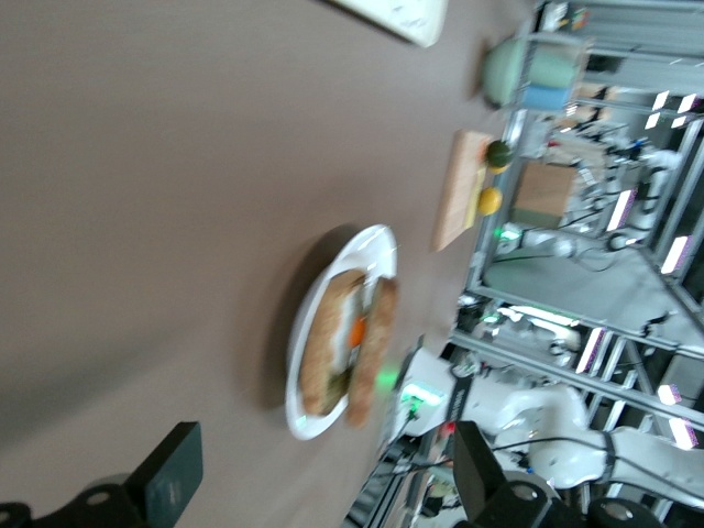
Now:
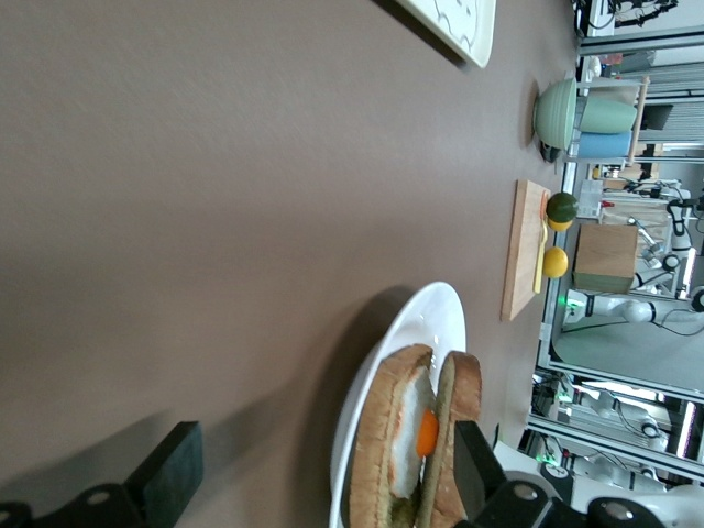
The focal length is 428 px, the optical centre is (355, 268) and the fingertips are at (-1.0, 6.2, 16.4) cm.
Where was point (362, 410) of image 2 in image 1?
[313, 313]
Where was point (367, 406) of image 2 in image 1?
[318, 310]
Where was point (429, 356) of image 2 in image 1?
[363, 279]
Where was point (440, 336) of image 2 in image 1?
[375, 263]
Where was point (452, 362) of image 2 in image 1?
[381, 283]
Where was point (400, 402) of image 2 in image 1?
[340, 308]
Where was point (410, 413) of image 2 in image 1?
[347, 316]
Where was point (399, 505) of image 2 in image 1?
[336, 378]
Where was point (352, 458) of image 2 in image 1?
[304, 344]
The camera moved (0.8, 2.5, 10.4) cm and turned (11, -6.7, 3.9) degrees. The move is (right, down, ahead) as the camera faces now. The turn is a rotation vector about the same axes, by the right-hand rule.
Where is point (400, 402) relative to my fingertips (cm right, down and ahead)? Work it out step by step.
Match in image 1: (340, 308)
Lens distortion: small
With the camera's turn undone = (340, 308) rotated by (-11, 6.7, -3.9) degrees = (396, 393)
Shift in y = 393 − 402 = -9 px, too small to triangulate
Estimated depth ≈ 26.8 cm
Right of the camera = (x − centre x) × depth / focal length = (400 − 355) × 26.8 / 428 = 2.8 cm
Down from the camera = (y − centre y) × depth / focal length = (402 − 268) × 26.8 / 428 = 8.4 cm
Offset = (right, down, depth) − fingertips = (2.8, 8.4, 26.8) − (-1.0, 6.2, 16.4) = (3.8, 2.2, 10.4) cm
If I closed now, would that point be between the fingertips? no
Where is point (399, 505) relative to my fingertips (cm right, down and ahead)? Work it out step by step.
Match in image 1: (336, 378)
Lens distortion: small
With the camera's turn undone = (336, 378) rotated by (-11, 6.7, -3.9) degrees = (398, 471)
Shift in y = 471 − 505 = -34 px
Pixels from centre = 471 − 268 = 203 px
Depth = (focal length × move down − pixels from centre × move ahead) / shift = (428 × 2.5 − 203 × 10.4) / (-34) = (1070 − 2111.2) / (-34) = -1041.2 / (-34) = 30.6 cm
Right of the camera ≈ 3.2 cm
Down from the camera ≈ 17.1 cm
Offset = (right, down, depth) − fingertips = (3.2, 17.1, 30.6) − (-1.0, 6.2, 16.4) = (4.2, 10.9, 14.2) cm
If I closed now, would that point be between the fingertips? no
